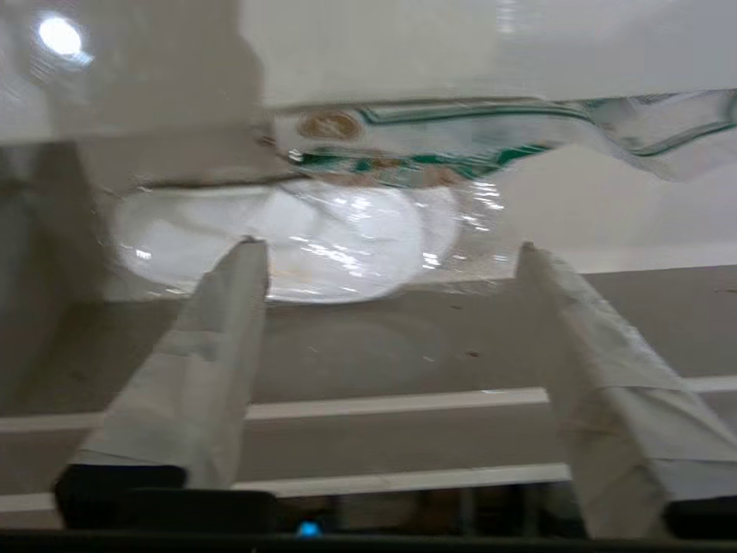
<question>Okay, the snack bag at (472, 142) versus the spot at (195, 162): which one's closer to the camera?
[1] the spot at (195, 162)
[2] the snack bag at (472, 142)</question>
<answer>2</answer>
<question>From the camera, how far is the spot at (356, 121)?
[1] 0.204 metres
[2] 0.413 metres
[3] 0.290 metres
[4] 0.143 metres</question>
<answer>1</answer>
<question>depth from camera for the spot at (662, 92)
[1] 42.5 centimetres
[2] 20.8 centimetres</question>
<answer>2</answer>
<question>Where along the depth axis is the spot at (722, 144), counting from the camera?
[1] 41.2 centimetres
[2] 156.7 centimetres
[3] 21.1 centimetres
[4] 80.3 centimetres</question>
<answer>3</answer>
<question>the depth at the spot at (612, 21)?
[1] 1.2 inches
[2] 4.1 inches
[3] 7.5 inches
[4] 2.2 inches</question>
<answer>3</answer>
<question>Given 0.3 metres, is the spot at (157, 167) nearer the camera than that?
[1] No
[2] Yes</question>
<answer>1</answer>
